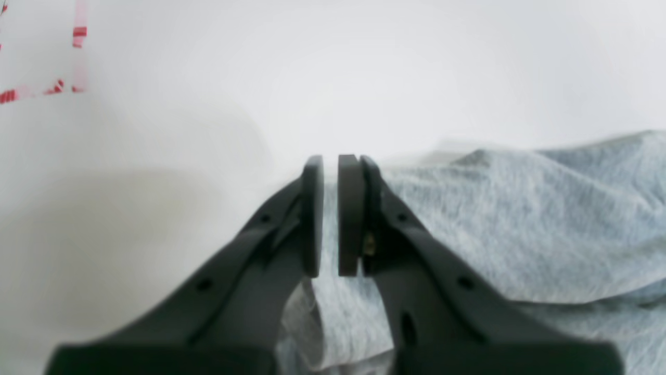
**Question:** what depth is the surface at (118, 292) at
I need it in inches.
**Answer:** About 7.1 inches from the camera.

**Question:** What's the range from the camera to the surface at (197, 154)? I need it in inches.
**Answer:** Estimated at 7.4 inches.

**Question:** depth of the surface at (44, 46)
I need it in inches.
**Answer:** The surface at (44, 46) sits about 7.3 inches away.

**Question:** How far apart, point to point, are the surface at (44, 46) and the surface at (97, 119)? I need it in inches.
**Answer:** It comes to 2.5 inches.

